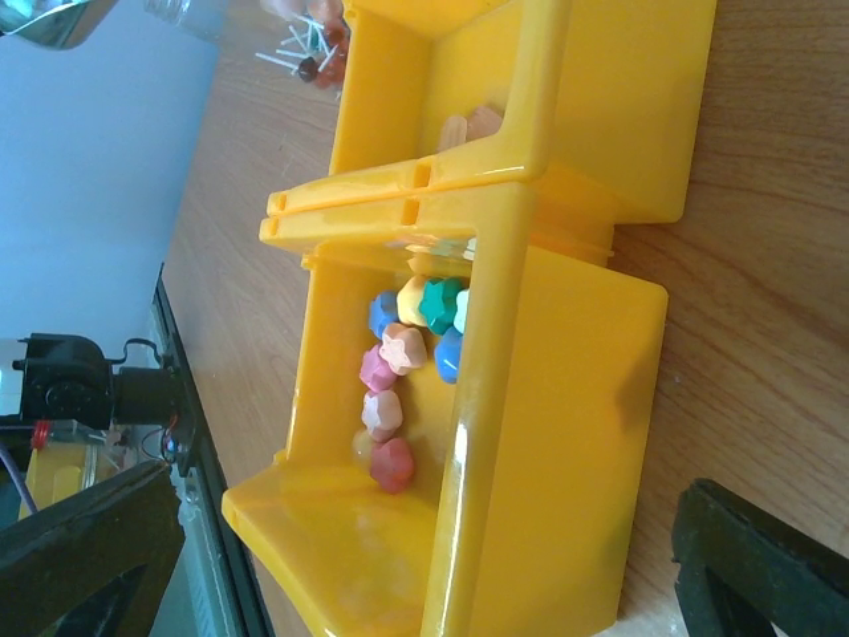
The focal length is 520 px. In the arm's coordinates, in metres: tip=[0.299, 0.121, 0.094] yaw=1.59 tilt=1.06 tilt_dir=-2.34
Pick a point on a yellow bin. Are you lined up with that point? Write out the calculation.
Yellow bin: pixel (506, 540)
Where the gripper would land, going straight down: (470, 498)
Error right in the picture ~ -0.008 m (measured in the arm's xy plane; from this camera angle, the point appears right of the landing spot)
Error up in the picture ~ -0.011 m
Picture right, in the arm's axes = (cos(yaw), sin(yaw)) = (cos(1.59), sin(1.59)) = (-0.019, 1.000)
Picture up, in the arm's axes = (-sin(yaw), cos(yaw)) = (-1.000, -0.019)
Move = error right * picture right + error up * picture up = -0.008 * (-0.019, 1.000) + (-0.011) * (-1.000, -0.019) = (0.011, -0.008) m
New position = tip + move = (0.299, 0.121) + (0.011, -0.008) = (0.310, 0.113) m
Distance to move = sqrt(0.011**2 + (-0.008)**2) = 0.014 m
Lined up (within 0.02 m)? 0.014 < 0.02, so yes
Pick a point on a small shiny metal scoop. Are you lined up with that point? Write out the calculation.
Small shiny metal scoop: pixel (55, 25)
Where the gripper would land, going straight down: (470, 498)
Error right in the picture ~ -0.262 m
Error up in the picture ~ 0.244 m
Picture right, in the arm's axes = (cos(yaw), sin(yaw)) = (cos(1.59), sin(1.59)) = (-0.019, 1.000)
Picture up, in the arm's axes = (-sin(yaw), cos(yaw)) = (-1.000, -0.019)
Move = error right * picture right + error up * picture up = -0.262 * (-0.019, 1.000) + 0.244 * (-1.000, -0.019) = (-0.239, -0.267) m
New position = tip + move = (0.299, 0.121) + (-0.239, -0.267) = (0.060, -0.146) m
Distance to move = sqrt((-0.239)**2 + (-0.267)**2) = 0.358 m
Lined up (within 0.02 m)? 0.358 >= 0.02, so no
